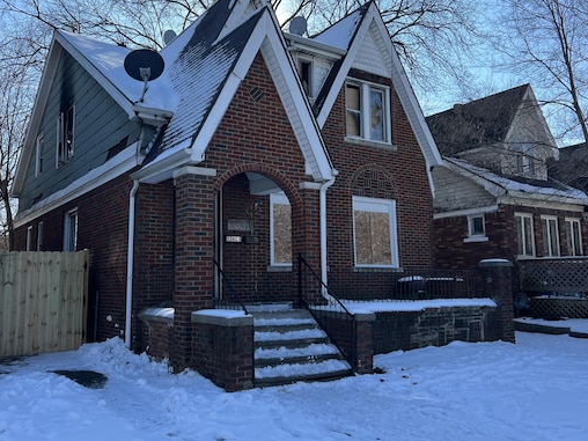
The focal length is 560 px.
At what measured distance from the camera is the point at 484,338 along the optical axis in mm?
12195

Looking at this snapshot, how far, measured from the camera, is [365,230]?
13.7 metres

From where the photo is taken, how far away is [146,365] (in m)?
8.94

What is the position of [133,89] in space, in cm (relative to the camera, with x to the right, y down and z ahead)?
(-304, -248, 1043)

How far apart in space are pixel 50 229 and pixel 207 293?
929cm

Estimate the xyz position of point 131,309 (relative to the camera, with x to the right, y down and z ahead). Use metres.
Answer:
(-2.85, 1.56, 9.74)

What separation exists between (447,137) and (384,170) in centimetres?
931

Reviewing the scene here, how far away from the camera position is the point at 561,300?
1789cm

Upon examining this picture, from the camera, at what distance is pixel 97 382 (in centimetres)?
799

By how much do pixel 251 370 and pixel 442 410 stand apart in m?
2.43

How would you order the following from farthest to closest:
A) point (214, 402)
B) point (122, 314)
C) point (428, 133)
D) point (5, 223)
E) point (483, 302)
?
point (5, 223)
point (428, 133)
point (483, 302)
point (122, 314)
point (214, 402)

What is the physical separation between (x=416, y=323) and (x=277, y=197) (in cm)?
390

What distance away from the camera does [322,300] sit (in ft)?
31.9

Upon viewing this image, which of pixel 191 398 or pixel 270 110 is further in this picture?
pixel 270 110

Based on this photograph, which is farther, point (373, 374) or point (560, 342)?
point (560, 342)

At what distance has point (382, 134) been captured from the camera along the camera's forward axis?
47.5ft

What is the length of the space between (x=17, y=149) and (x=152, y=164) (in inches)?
770

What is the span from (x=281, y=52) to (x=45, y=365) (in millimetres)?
6658

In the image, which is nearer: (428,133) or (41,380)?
(41,380)

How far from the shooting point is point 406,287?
1348cm

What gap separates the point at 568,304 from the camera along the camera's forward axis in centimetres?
1775

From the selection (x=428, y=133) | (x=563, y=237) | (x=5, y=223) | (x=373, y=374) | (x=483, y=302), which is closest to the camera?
(x=373, y=374)

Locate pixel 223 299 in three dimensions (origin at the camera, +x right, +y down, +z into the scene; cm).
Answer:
(-139, 155, 1105)
